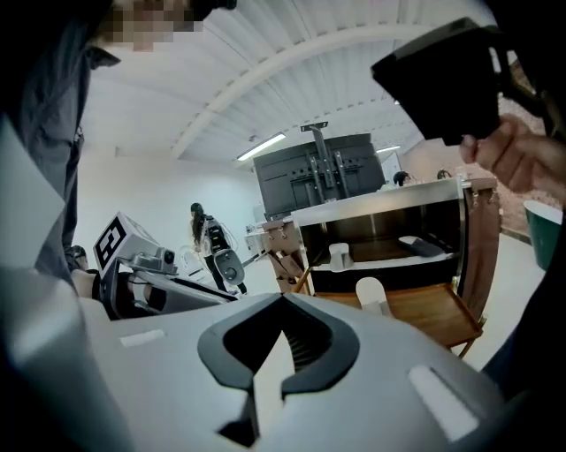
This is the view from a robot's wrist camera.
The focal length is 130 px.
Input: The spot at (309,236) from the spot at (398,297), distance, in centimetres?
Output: That's roughly 53.0cm.
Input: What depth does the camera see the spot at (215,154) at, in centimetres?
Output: Maybe 292.2cm.
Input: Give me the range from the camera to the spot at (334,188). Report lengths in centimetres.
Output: 113.7cm.
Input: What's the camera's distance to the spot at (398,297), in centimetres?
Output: Roughly 40.7cm.
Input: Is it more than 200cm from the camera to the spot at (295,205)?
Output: no
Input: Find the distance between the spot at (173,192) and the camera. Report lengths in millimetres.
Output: Its depth is about 2283mm.
